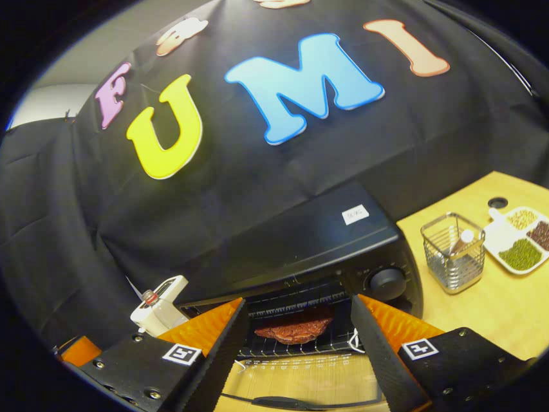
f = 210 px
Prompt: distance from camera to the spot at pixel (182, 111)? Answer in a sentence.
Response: From the lens, the spot at pixel (182, 111) is about 510 mm away.

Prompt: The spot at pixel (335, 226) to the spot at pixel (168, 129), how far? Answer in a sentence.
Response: Measured in 3D, the distance from the spot at pixel (335, 226) to the spot at pixel (168, 129) is 582 mm.

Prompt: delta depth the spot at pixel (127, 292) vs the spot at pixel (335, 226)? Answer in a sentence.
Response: The difference in camera distance, the spot at pixel (127, 292) minus the spot at pixel (335, 226), is 401 mm.

